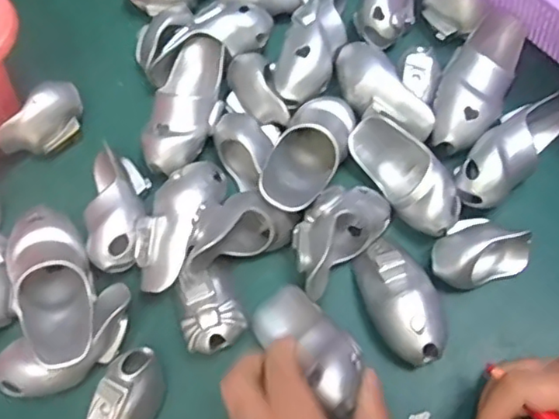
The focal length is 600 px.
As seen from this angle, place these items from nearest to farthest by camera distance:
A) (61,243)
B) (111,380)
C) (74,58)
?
(111,380) → (61,243) → (74,58)

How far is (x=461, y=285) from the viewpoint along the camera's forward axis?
335mm

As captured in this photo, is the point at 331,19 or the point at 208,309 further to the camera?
the point at 331,19

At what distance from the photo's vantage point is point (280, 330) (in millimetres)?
326

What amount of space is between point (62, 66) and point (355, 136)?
219 millimetres

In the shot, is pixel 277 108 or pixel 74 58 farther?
pixel 74 58

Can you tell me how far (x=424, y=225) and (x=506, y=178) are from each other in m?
0.055

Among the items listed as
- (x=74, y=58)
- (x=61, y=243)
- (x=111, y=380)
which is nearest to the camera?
(x=111, y=380)

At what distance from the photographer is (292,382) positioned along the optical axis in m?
0.270

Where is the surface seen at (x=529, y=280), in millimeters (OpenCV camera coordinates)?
(149, 43, 349)

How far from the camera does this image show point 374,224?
33.4cm

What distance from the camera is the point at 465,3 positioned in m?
0.387

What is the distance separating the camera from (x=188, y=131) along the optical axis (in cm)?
36.7

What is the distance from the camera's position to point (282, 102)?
0.370 m

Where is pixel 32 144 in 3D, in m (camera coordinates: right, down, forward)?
(-0.154, -0.041, 0.389)

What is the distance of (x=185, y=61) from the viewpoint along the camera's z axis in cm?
39.6

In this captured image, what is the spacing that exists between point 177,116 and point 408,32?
167mm

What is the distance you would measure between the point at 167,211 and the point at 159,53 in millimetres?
111

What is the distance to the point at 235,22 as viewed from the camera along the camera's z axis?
14.94 inches

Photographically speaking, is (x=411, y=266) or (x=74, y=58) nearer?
(x=411, y=266)

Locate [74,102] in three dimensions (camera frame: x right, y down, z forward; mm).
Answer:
(-130, -69, 395)

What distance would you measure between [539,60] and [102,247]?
0.992 feet

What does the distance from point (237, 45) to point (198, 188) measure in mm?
100
